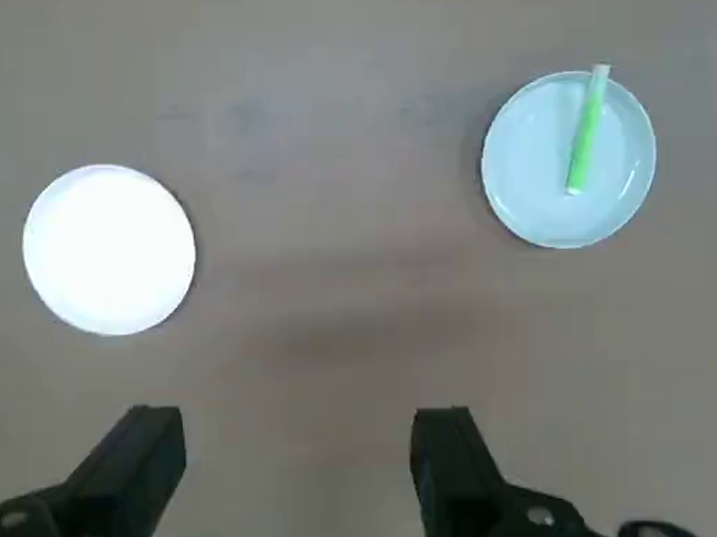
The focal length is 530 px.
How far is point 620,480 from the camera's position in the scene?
2.126 feet

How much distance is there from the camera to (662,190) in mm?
591

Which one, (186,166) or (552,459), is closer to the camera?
(186,166)

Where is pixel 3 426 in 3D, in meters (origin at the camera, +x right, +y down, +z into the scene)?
(-0.409, 0.182, 0.595)

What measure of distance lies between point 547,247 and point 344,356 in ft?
0.837

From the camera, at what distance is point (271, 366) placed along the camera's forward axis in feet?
1.969

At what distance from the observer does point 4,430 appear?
23.47 inches

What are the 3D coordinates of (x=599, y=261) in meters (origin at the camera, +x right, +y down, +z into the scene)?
(0.268, -0.008, 0.601)

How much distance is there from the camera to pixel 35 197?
1.818ft

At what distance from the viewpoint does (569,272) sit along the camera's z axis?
60.1 cm

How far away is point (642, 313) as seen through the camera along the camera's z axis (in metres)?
0.614

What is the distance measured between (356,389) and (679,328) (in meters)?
0.374

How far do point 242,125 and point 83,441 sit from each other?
0.405 metres

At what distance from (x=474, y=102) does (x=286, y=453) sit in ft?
1.463

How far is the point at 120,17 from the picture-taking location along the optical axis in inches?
20.74

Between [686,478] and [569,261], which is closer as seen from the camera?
[569,261]

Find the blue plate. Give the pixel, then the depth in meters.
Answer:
(530,186), 0.576 meters

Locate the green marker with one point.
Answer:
(587, 132)

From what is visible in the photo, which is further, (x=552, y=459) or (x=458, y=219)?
(x=552, y=459)
